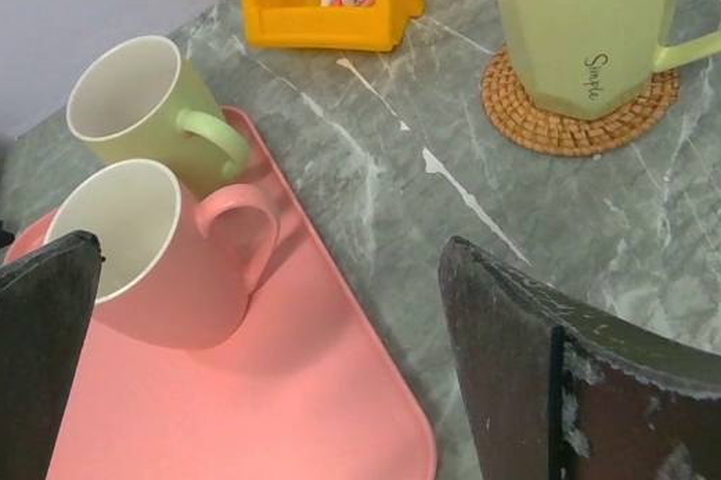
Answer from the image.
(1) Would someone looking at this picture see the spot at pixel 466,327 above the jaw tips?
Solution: No.
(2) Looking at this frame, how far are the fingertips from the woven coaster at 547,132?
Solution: 25.2 cm.
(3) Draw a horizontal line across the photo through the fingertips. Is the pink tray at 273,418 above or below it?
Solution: Below.
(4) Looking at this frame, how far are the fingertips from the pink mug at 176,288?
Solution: 15.3 cm.
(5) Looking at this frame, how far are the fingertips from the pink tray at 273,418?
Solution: 20.4 cm.
